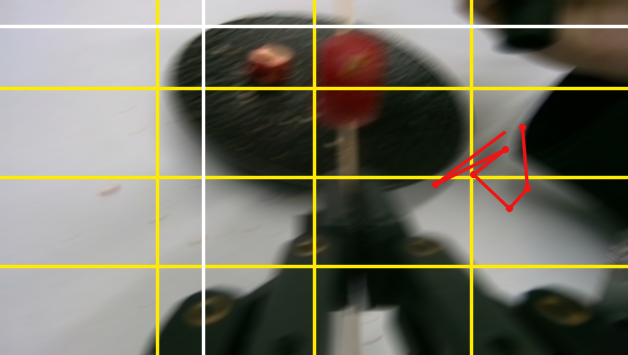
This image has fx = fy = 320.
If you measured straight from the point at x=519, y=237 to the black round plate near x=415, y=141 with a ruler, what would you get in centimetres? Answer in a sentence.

distance from the point at x=519, y=237 to the black round plate near x=415, y=141 is roughly 8.4cm

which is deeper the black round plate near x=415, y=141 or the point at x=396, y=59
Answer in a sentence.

Comparing the black round plate near x=415, y=141 with the point at x=396, y=59, the object at greater depth is the point at x=396, y=59.

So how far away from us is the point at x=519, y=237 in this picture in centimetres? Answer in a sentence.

Along the camera's viewing axis, the point at x=519, y=237 is 19.0cm out.

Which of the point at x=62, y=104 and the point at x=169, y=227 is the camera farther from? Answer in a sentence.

Between the point at x=62, y=104 and the point at x=169, y=227, the greater distance from the camera belongs to the point at x=62, y=104.

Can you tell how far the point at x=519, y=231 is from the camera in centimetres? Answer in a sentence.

The point at x=519, y=231 has a depth from the camera of 19.3cm.

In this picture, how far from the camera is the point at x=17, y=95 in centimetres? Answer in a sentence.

The point at x=17, y=95 has a depth from the camera of 20.2cm.

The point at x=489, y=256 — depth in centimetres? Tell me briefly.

From the lens, the point at x=489, y=256 is about 17.7cm away.

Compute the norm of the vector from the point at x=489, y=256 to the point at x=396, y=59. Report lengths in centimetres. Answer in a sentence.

The point at x=489, y=256 and the point at x=396, y=59 sit about 18.1cm from each other.

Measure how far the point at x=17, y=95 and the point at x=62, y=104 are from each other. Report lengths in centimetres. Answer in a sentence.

The distance of the point at x=17, y=95 from the point at x=62, y=104 is about 2.9cm.

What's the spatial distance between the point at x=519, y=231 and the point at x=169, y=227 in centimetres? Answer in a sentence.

The segment joining the point at x=519, y=231 and the point at x=169, y=227 has a length of 19.9cm.

